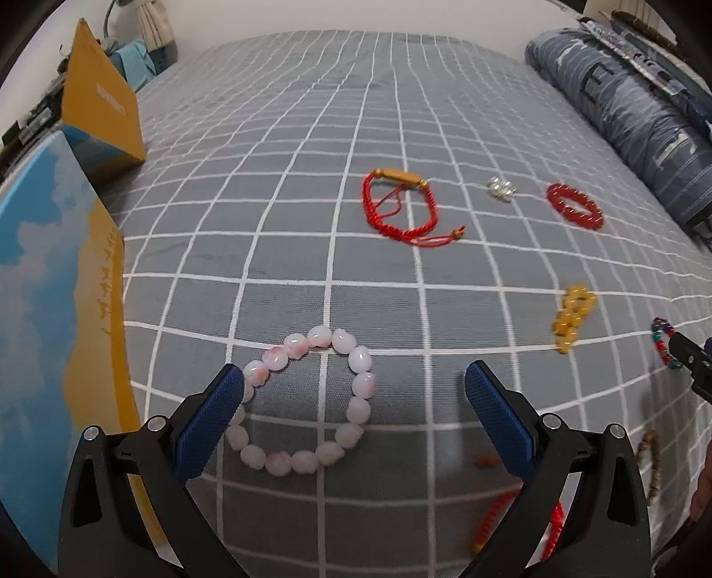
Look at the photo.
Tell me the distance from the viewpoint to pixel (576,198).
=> The camera is 22 centimeters from pixel (576,198).
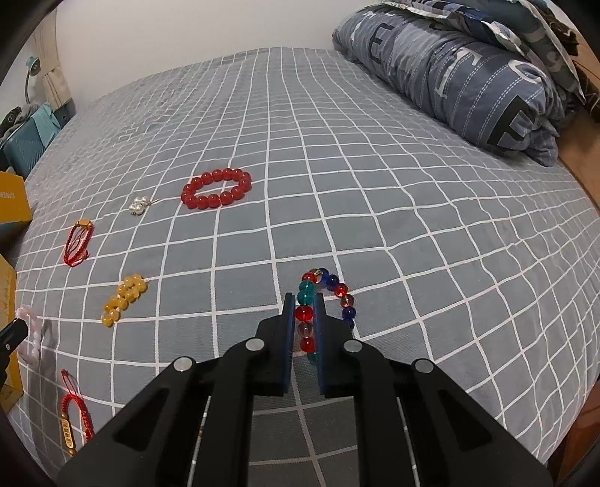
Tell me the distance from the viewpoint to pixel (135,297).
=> The camera is 15 centimeters from pixel (135,297).
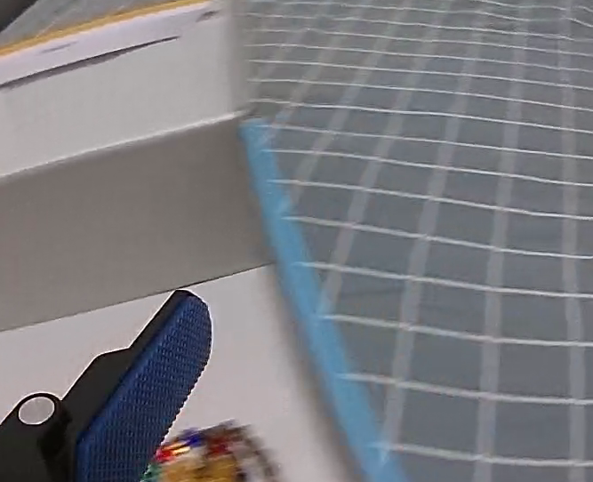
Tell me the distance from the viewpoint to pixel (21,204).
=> The camera is 28 centimeters from pixel (21,204).
